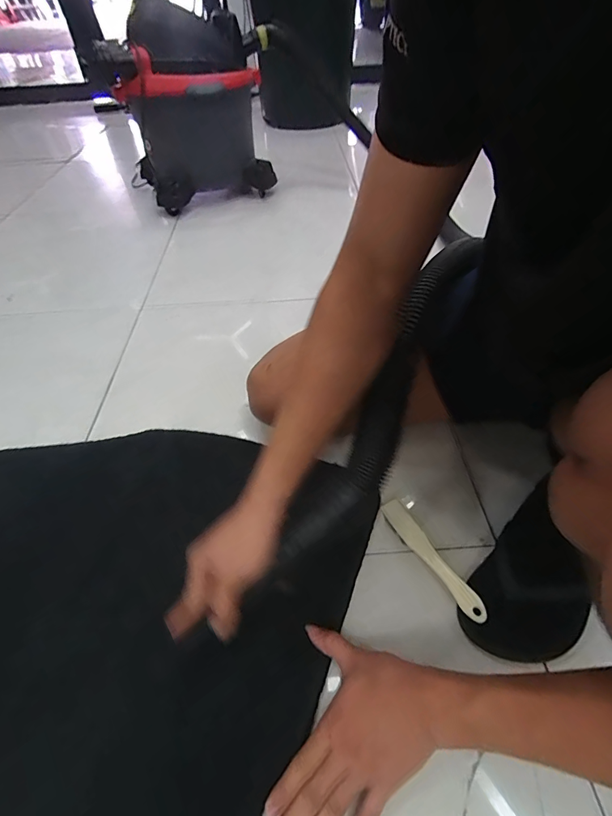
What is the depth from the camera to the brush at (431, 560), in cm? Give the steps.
Edge pixels: (386, 502), (484, 623)
True size across the line of sight ≈ 19.1 cm
Size in pixels = √((484 − 386)² + (623 − 502)²) = 156 px
Focal length ≈ 380 px
Distance from the camera = focal length × true size / size in pixels = 380 × 19.1 / 156 = 46.5 cm
